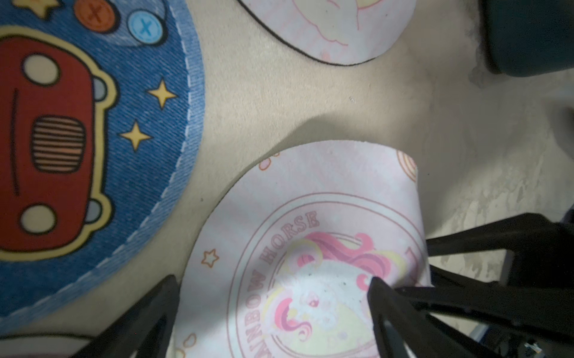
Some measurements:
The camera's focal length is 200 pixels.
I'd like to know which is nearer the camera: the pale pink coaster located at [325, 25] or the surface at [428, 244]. pale pink coaster located at [325, 25]
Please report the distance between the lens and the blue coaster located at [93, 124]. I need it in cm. 7.9
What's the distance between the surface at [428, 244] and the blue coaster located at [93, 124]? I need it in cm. 20.6
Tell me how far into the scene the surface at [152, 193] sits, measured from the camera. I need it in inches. 3.5
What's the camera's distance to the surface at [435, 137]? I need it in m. 0.173
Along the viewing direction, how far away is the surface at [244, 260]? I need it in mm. 107
